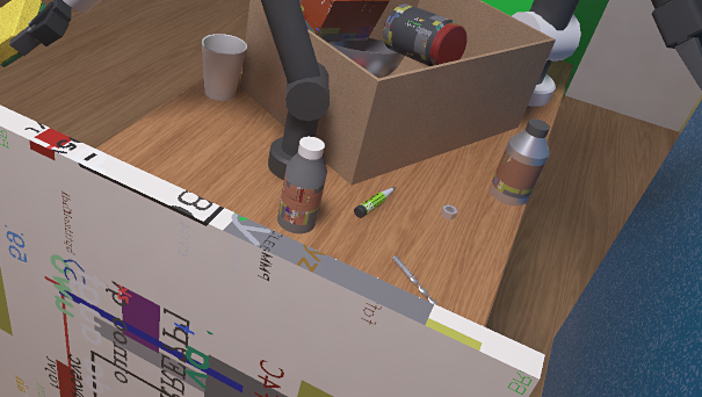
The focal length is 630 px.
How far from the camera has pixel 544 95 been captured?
4.022 ft

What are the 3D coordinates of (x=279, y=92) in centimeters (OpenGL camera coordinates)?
(-11.4, 16.7, -99.1)

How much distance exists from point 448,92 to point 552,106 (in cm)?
40.3

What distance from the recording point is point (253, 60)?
102.1cm

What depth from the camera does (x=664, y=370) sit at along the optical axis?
959mm

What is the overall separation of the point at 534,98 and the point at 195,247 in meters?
0.940

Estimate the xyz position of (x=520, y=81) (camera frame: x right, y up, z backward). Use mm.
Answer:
(277, 192, -1066)

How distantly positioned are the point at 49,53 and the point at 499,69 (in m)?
2.195

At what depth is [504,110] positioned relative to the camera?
1089 millimetres

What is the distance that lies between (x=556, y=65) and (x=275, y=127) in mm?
732

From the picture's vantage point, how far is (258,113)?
1022mm

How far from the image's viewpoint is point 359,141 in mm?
878

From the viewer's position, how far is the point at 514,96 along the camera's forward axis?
3.556 ft

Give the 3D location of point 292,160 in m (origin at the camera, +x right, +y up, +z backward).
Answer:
(-0.071, 0.046, -0.768)

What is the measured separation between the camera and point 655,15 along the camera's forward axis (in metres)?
0.979

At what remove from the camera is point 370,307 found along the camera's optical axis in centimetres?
38.9
